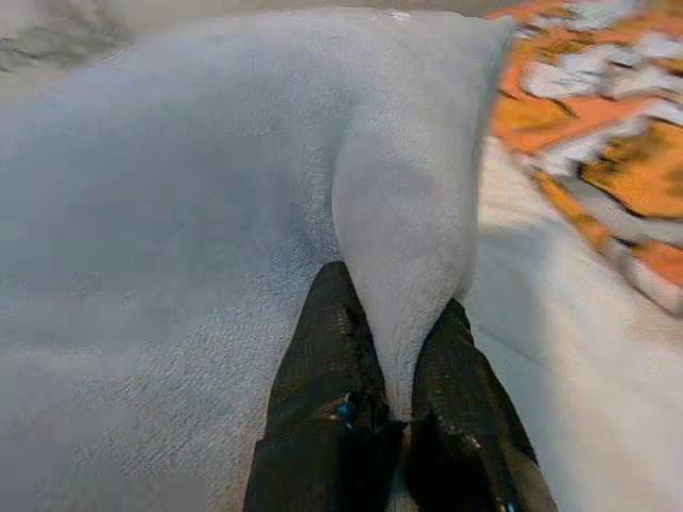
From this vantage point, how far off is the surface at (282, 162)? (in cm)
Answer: 11.0 cm
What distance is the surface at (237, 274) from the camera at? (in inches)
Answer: 4.1 in
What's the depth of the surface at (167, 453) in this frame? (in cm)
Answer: 8.1 cm
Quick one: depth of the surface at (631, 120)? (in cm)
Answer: 37.2 cm
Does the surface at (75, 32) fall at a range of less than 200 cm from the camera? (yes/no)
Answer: yes
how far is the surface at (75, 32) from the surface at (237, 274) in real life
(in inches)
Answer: 47.5 in
